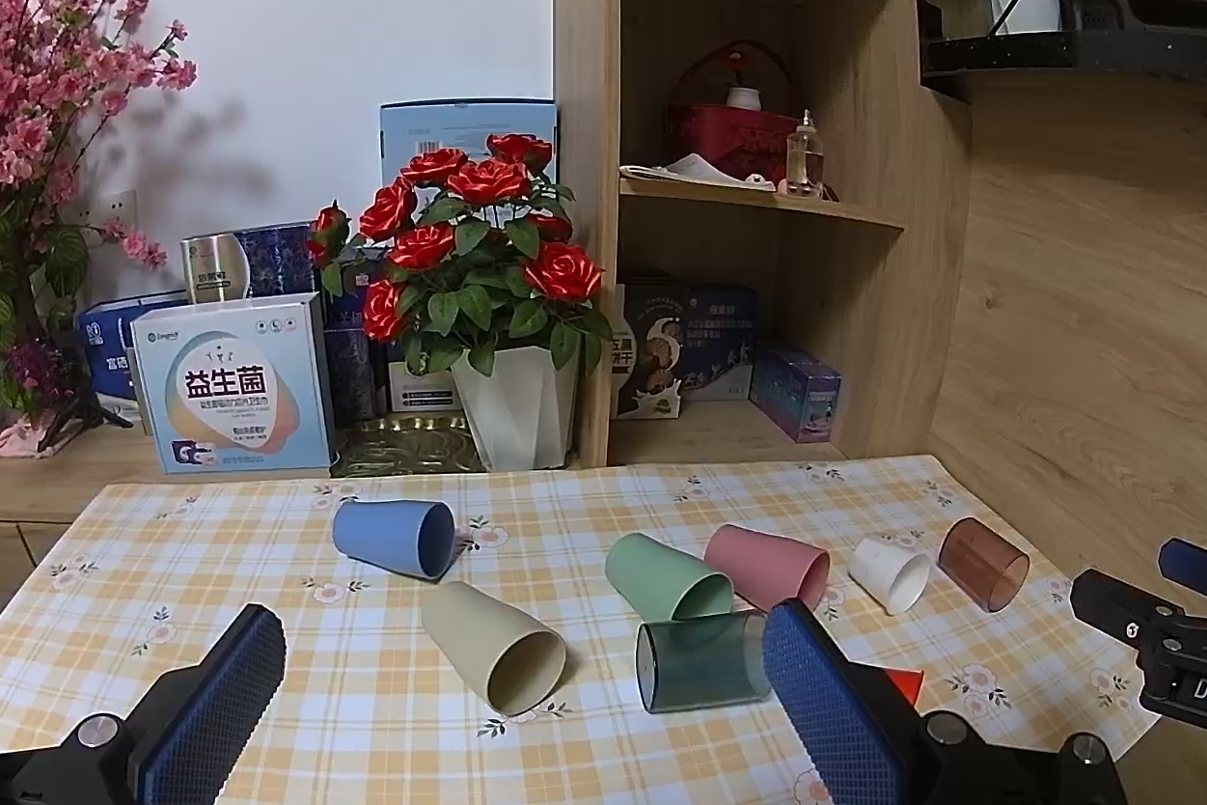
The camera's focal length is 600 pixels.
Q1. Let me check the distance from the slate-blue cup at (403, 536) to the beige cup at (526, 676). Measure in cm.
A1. 16.7 cm

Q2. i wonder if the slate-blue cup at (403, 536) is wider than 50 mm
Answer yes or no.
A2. yes

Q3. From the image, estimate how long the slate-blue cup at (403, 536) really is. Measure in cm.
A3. 11.8 cm

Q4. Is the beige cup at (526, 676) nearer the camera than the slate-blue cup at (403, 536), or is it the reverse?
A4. the beige cup

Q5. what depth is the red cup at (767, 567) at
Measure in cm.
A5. 47.1 cm

